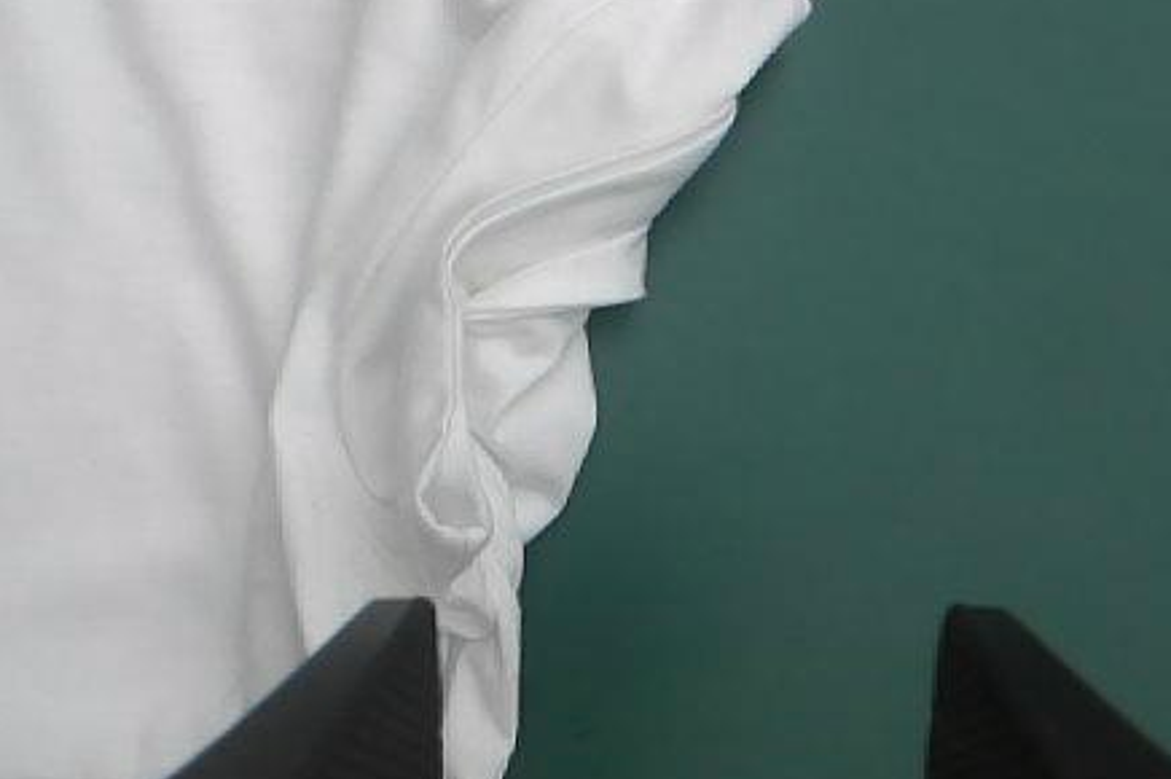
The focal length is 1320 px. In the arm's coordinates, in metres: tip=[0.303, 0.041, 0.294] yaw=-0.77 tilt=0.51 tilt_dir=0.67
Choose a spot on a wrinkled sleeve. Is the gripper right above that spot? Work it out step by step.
Wrinkled sleeve: at (546, 248)
Spot straight below the gripper: (610, 595)
Gap right in the image: about -0.019 m
Gap up in the image: about 0.081 m
Image right, in the arm's axes = (cos(yaw), sin(yaw)) = (cos(-0.77), sin(-0.77)) = (0.718, -0.696)
Image up, in the arm's axes = (-sin(yaw), cos(yaw)) = (0.696, 0.718)
Move = gap right * image right + gap up * image up = -0.019 * (0.718, -0.696) + 0.081 * (0.696, 0.718) = (0.043, 0.071) m
Target = tip + move = (0.303, 0.041) + (0.043, 0.071) = (0.346, 0.112) m
Length of the move = sqrt(0.043^2 + 0.071^2) = 0.083 m
Lined up (within 0.02 m)? 0.083 >= 0.02, so no
